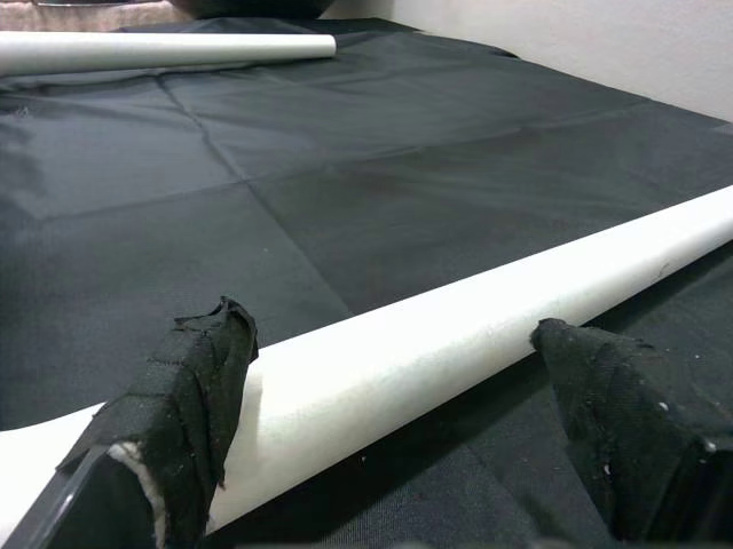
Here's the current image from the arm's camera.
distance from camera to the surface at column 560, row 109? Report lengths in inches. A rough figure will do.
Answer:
19
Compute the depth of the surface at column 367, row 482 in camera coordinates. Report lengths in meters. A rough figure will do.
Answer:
0.13
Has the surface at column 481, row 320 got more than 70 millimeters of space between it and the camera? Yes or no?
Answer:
yes
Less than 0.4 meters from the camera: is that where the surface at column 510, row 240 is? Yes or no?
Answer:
yes
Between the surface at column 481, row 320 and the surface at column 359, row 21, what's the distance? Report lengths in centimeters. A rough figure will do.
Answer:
82
